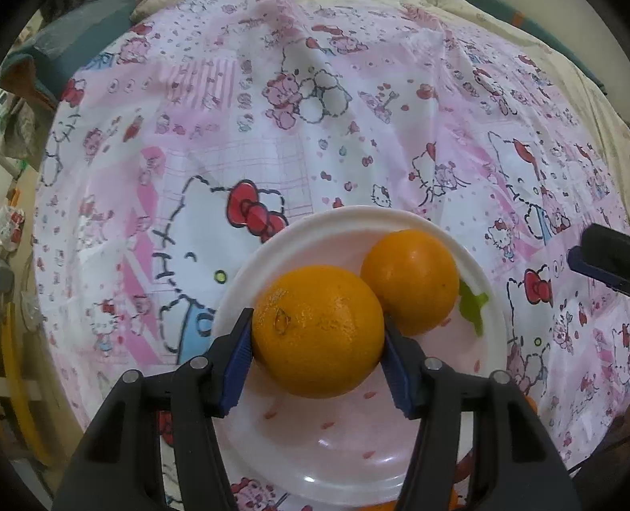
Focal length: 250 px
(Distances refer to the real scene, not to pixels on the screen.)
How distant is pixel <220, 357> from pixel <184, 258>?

About 9.6 cm.

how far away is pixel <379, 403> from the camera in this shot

Looks like 14.0 cm.

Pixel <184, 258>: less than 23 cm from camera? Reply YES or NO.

YES

